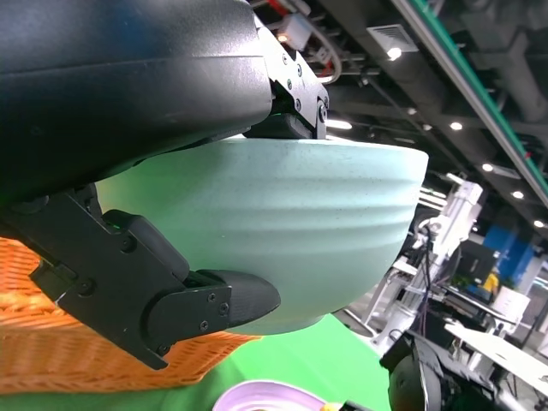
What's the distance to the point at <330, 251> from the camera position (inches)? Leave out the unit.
4.5
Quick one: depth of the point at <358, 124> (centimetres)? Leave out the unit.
655.1
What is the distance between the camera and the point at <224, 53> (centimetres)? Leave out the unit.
6.2
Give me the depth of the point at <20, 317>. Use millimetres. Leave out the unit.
208
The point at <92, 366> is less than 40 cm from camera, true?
Yes.
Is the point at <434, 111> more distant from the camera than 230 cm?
Yes.
